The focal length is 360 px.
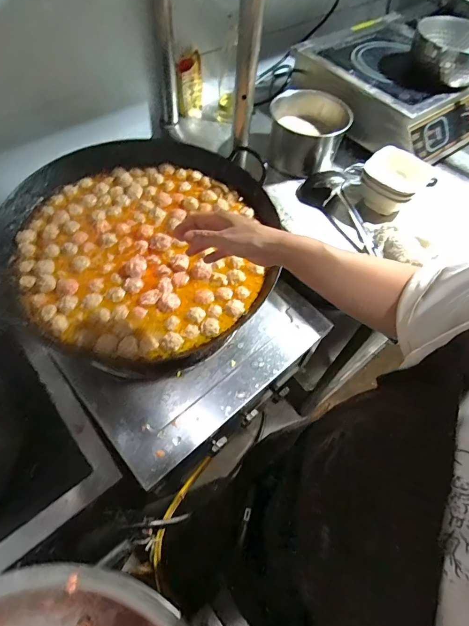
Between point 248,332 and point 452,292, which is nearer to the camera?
point 452,292

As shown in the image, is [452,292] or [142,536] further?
[142,536]

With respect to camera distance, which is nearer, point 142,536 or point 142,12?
point 142,12

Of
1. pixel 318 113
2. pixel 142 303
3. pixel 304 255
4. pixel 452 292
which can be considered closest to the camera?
pixel 452 292

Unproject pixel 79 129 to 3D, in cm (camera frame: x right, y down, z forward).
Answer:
(-37.5, -44.1, 86.6)

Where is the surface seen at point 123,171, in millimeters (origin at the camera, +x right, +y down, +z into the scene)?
(-222, -280, 718)

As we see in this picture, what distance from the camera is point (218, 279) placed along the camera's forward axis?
0.61 meters

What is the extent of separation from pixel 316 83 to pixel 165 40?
38.4 cm

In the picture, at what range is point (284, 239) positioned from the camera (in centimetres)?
42.0

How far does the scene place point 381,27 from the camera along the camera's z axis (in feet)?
2.85

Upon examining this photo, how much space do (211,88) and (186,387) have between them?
0.79m

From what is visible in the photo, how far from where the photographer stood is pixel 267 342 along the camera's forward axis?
0.72 meters

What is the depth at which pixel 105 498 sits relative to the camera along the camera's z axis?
835 mm

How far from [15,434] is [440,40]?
1.33 metres

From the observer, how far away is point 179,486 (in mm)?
894

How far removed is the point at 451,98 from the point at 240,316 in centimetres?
69.4

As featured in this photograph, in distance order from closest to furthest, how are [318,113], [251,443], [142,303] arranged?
[142,303] < [318,113] < [251,443]

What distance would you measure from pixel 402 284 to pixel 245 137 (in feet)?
1.55

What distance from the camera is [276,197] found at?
0.80 metres

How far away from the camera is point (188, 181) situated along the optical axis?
2.369ft

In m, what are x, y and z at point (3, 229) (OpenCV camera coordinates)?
(-0.398, -0.143, 0.618)

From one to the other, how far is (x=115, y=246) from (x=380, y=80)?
68.3 cm

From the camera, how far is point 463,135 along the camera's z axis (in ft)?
2.80
